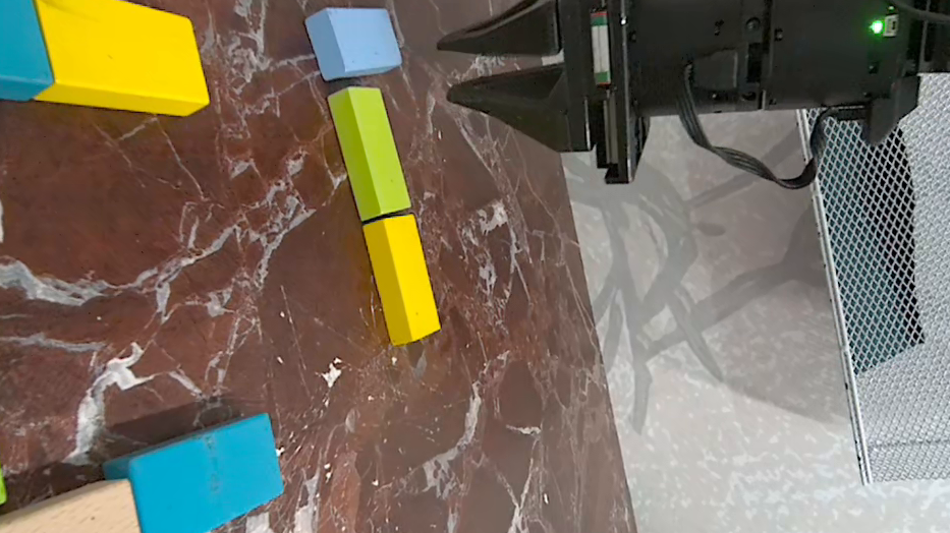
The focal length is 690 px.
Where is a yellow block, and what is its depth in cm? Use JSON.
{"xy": [120, 46], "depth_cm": 22.4}
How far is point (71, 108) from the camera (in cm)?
22.2
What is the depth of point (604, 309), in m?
0.75
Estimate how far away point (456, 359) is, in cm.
41.7
